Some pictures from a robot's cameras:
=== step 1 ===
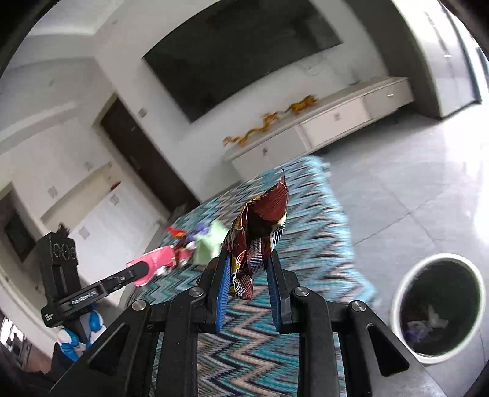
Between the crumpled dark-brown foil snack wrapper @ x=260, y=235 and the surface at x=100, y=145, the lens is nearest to the crumpled dark-brown foil snack wrapper @ x=260, y=235.
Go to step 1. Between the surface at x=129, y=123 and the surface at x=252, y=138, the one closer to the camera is the surface at x=252, y=138.
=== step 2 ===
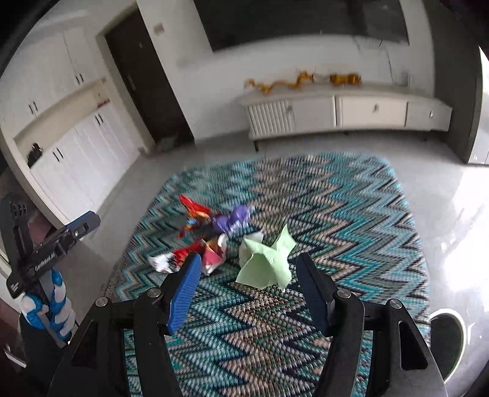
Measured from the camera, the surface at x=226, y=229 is 1ft away.
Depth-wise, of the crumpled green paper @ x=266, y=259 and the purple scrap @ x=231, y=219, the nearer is the crumpled green paper.
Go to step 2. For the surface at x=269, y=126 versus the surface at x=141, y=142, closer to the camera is the surface at x=269, y=126.
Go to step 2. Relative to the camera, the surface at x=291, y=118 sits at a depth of 4ft.
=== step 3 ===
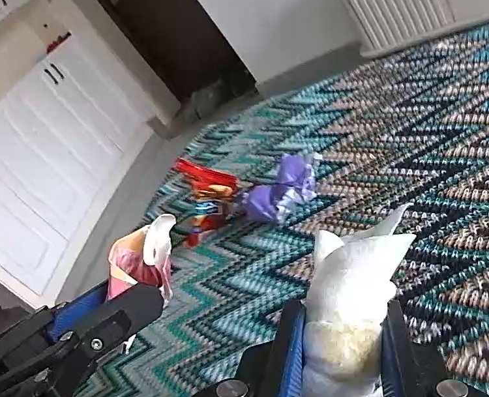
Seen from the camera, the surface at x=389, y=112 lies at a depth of 1ft.
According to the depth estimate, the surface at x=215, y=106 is 7ft from the camera.
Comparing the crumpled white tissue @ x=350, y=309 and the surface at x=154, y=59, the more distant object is the surface at x=154, y=59.
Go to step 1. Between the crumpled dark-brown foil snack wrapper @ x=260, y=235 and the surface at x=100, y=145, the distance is 10ft.
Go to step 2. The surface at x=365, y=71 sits 3ft from the camera.
